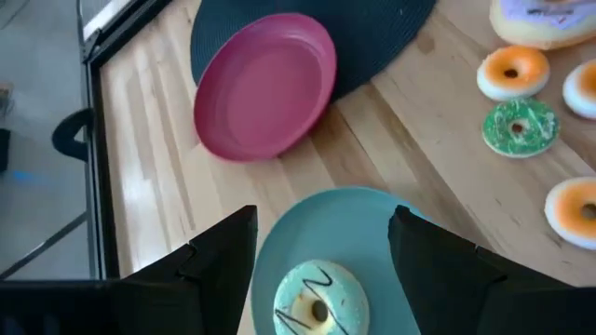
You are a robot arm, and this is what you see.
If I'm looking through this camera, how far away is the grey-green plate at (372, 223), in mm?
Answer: 273
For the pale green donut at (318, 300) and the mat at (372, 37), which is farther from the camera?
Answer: mat
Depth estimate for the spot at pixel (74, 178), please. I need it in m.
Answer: 2.175
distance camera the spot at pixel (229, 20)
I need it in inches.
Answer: 18.0
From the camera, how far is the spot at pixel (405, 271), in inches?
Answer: 3.6
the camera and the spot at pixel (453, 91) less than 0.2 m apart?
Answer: no
